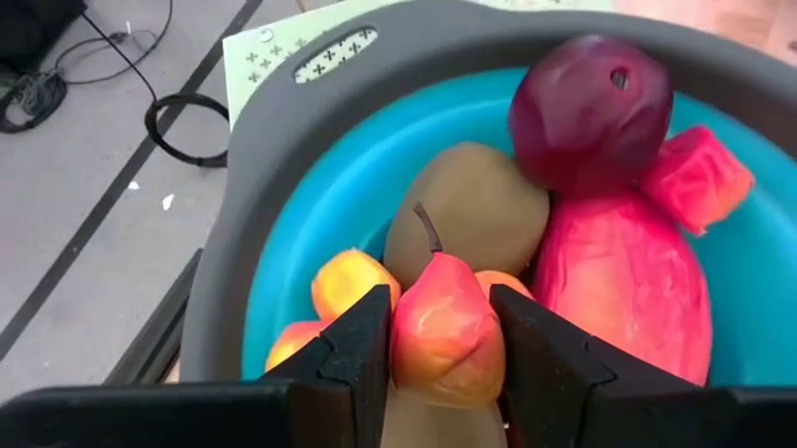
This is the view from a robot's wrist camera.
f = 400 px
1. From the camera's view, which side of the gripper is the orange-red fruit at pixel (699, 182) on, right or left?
right
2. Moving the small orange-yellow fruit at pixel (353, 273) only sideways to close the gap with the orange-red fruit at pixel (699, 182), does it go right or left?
right
